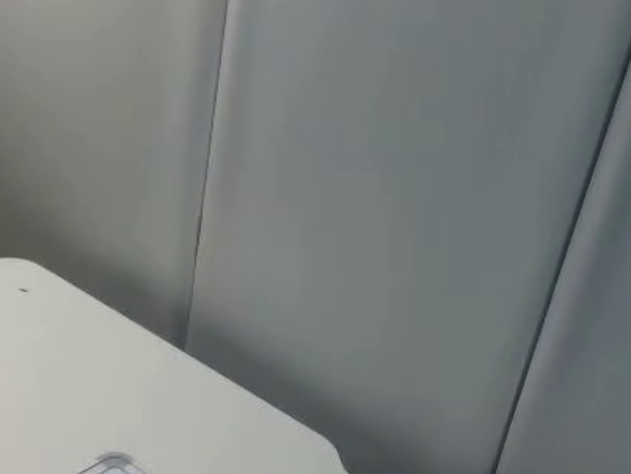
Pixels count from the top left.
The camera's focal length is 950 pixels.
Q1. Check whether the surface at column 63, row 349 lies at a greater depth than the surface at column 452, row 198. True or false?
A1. true

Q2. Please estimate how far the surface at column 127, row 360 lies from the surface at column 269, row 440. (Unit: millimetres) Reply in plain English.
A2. ~182 mm

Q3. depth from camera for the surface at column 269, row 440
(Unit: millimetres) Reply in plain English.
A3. Roughly 895 mm.

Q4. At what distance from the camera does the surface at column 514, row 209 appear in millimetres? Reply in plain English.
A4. Roughly 781 mm.

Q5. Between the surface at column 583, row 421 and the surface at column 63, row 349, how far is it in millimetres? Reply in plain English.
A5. About 513 mm.

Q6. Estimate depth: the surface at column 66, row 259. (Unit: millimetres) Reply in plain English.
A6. 1183 mm from the camera.

